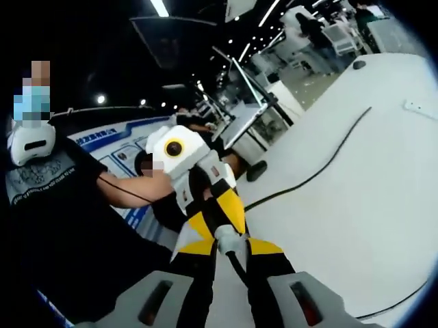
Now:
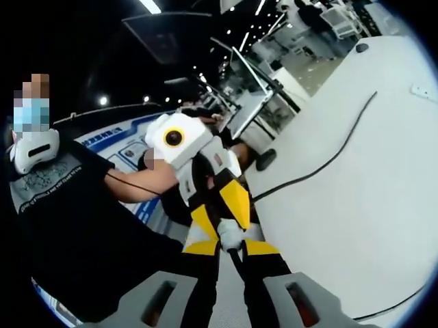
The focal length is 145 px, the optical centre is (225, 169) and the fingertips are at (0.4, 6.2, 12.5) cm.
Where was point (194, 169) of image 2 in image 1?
[191, 180]
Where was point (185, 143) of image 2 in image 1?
[184, 155]
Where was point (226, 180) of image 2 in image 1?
[223, 189]
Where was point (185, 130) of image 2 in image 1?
[185, 142]
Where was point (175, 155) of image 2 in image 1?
[174, 165]
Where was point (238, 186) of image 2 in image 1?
[234, 195]
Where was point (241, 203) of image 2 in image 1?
[237, 211]
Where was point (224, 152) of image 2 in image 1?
[221, 164]
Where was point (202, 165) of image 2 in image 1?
[199, 176]
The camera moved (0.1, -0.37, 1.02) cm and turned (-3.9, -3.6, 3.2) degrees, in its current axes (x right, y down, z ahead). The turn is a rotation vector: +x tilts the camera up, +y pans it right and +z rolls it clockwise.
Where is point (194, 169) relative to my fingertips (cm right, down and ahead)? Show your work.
Match in image 1: (191, 180)
Lens distortion: small
Corrected for the turn = (191, 180) rotated by (3.9, 3.6, -3.2) degrees = (201, 172)
Disparity in x = 201 - 194 = 7 px, too small to triangulate
Depth by eye ≈ 18.3 cm
Right of the camera = (x - centre x) × depth / focal length = (194 - 225) × 18.3 / 145 = -3.9 cm
Down from the camera = (y - centre y) × depth / focal length = (169 - 169) × 18.3 / 145 = 0.0 cm
From the fingertips = (right, down, depth) - fingertips = (-3.9, 0.0, 18.3) - (0.4, 6.2, 12.5) = (-4.3, -6.2, 5.8) cm
Would the fingertips close on that exact spot? no
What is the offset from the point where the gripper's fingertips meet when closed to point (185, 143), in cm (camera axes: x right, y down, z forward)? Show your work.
Match in image 1: (184, 155)
Lens distortion: small
Corrected for the turn = (184, 155) rotated by (3.9, 3.6, -3.2) degrees = (192, 147)
Disparity in x = 192 - 185 = 7 px, too small to triangulate
Depth by eye ≈ 17.4 cm
Right of the camera ≈ -4.9 cm
Down from the camera ≈ -3.3 cm
From the fingertips = (right, down, depth) - fingertips = (-4.9, -3.3, 17.4) - (0.4, 6.2, 12.5) = (-5.3, -9.5, 4.9) cm
Would the fingertips close on that exact spot? no
